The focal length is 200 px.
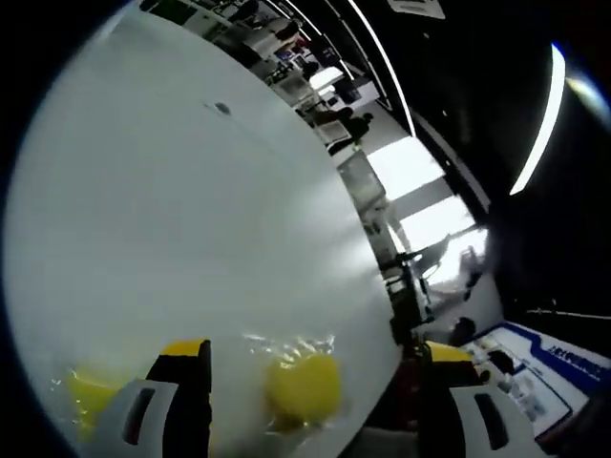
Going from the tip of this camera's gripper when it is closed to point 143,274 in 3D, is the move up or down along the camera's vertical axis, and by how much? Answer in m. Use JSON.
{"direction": "up", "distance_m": 0.032}

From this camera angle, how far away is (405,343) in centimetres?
66.9

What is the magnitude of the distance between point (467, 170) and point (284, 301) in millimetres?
4446

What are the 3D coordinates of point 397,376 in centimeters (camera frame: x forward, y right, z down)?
(46.5, 23.6, 36.7)

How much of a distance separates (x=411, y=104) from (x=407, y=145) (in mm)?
1242

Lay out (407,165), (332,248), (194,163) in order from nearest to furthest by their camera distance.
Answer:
(194,163) → (332,248) → (407,165)

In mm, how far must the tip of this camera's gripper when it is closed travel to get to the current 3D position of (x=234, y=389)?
93

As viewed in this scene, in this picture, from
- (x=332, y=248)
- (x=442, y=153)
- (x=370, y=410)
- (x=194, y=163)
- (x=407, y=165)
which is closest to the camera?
(x=194, y=163)

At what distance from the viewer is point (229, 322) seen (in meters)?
0.160

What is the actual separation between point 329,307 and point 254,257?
6.27 inches

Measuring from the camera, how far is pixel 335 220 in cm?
55.0

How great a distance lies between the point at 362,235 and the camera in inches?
30.02

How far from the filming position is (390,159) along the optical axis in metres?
4.771

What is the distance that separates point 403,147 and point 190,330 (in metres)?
5.893

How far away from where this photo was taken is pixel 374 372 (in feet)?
1.170

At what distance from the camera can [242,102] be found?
1.245 ft

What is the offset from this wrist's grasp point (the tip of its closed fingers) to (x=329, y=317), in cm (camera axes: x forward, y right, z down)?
(18.5, 2.5, 5.8)

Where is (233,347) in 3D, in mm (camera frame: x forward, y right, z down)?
(151, -71, 86)

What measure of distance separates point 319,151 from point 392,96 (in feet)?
18.111

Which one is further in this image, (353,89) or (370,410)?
(353,89)

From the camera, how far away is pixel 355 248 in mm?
595

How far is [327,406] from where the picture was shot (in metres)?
0.155

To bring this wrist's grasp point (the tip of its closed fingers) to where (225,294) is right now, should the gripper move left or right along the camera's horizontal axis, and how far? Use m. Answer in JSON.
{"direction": "left", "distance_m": 0.080}

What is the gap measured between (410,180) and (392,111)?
103.17 inches

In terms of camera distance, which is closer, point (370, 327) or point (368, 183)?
point (370, 327)

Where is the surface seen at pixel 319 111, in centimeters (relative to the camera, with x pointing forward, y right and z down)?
(273.1, 5.8, -224.5)

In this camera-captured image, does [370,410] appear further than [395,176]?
No
